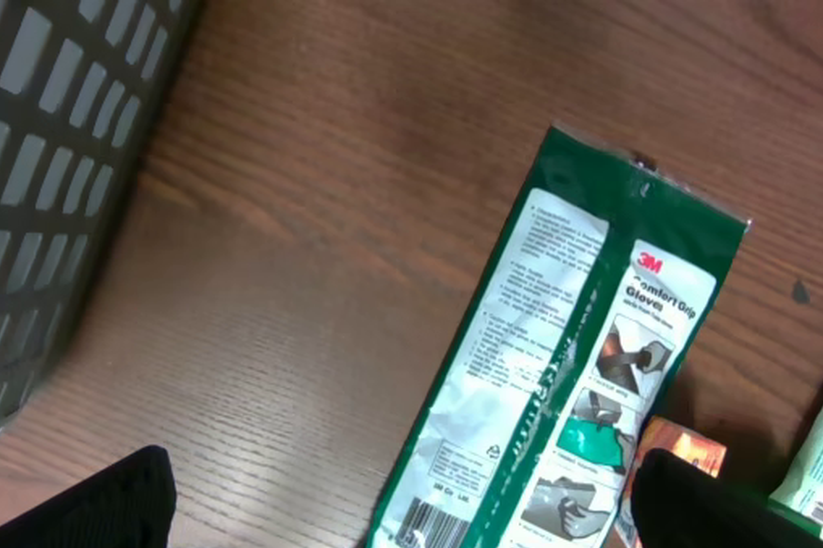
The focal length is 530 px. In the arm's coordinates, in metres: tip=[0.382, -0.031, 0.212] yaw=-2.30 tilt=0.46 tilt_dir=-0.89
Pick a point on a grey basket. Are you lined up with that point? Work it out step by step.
Grey basket: pixel (25, 81)
Spot straight below the gripper: (368, 345)
Gap right in the picture ~ -0.115 m
Gap up in the picture ~ 0.100 m
Picture right, in the arm's axes = (cos(yaw), sin(yaw)) = (cos(-2.30), sin(-2.30)) = (-0.666, -0.746)
Picture up, in the arm's axes = (-sin(yaw), cos(yaw)) = (0.746, -0.666)
Move = gap right * picture right + gap up * picture up = -0.115 * (-0.666, -0.746) + 0.100 * (0.746, -0.666) = (0.151, 0.019) m
New position = tip + move = (0.382, -0.031) + (0.151, 0.019) = (0.533, -0.012) m
Length of the move = sqrt(0.151**2 + 0.019**2) = 0.152 m
Lined up (within 0.02 m)? 0.152 >= 0.02, so no
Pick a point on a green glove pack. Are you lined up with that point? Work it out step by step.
Green glove pack: pixel (613, 252)
Spot straight below the gripper: (368, 345)
Gap right in the picture ~ 0.145 m
Gap up in the picture ~ 0.057 m
Picture right, in the arm's axes = (cos(yaw), sin(yaw)) = (cos(-2.30), sin(-2.30)) = (-0.666, -0.746)
Picture up, in the arm's axes = (-sin(yaw), cos(yaw)) = (0.746, -0.666)
Move = gap right * picture right + gap up * picture up = 0.145 * (-0.666, -0.746) + 0.057 * (0.746, -0.666) = (-0.054, -0.146) m
New position = tip + move = (0.382, -0.031) + (-0.054, -0.146) = (0.328, -0.177) m
Length of the move = sqrt((-0.054)**2 + (-0.146)**2) = 0.156 m
Lined up (within 0.02 m)? 0.156 >= 0.02, so no
